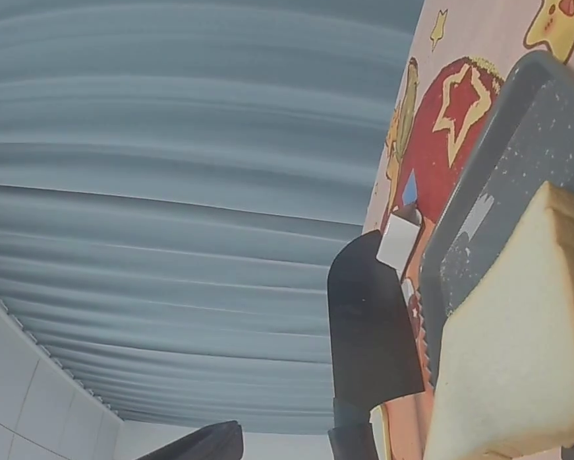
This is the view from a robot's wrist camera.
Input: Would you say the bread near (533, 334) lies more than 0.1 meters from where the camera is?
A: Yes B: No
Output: B
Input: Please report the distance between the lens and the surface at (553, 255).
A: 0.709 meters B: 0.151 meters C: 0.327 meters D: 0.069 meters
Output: D
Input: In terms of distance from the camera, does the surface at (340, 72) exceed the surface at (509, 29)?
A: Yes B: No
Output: A
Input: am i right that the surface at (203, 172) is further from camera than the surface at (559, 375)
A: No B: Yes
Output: B
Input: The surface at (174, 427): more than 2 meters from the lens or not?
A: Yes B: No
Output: A
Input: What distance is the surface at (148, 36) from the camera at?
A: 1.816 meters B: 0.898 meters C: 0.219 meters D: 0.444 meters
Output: B
